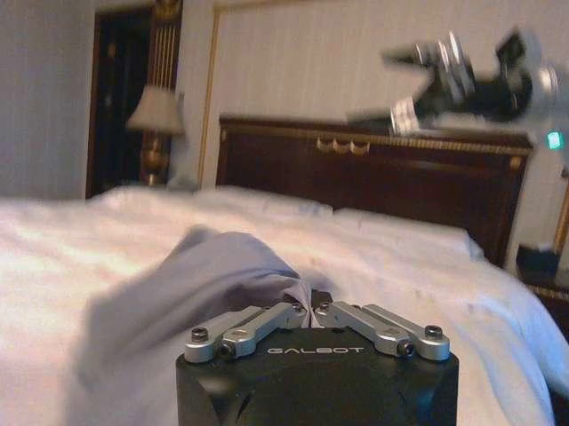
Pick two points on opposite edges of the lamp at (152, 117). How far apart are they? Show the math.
True span ~ 64.1 cm
Edge pixels: (145, 87), (166, 172)
Apparent span = sqrt((166 - 145)**2 + (172 - 87)**2) = 88 px
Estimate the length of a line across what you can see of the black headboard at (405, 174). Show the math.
True span ~ 191.6 cm
Edge pixels: (221, 130), (517, 202)
Apparent span = sqrt((517 - 221)**2 + (202 - 130)**2) = 305 px
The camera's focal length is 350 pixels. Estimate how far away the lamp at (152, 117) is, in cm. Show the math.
Distance = focal length * true span / apparent span = 350 * 64.1 / 88 = 254.9 cm
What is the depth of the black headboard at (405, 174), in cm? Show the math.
Distance = focal length * true span / apparent span = 350 * 191.6 / 305 = 219.9 cm
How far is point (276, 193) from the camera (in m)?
2.392
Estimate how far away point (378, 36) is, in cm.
205.1
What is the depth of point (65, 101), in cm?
329.4
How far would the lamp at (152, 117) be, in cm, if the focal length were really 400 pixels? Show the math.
Distance = focal length * true span / apparent span = 400 * 64.1 / 88 = 291.4 cm
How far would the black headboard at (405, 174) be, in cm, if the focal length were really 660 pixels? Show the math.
Distance = focal length * true span / apparent span = 660 * 191.6 / 305 = 414.6 cm
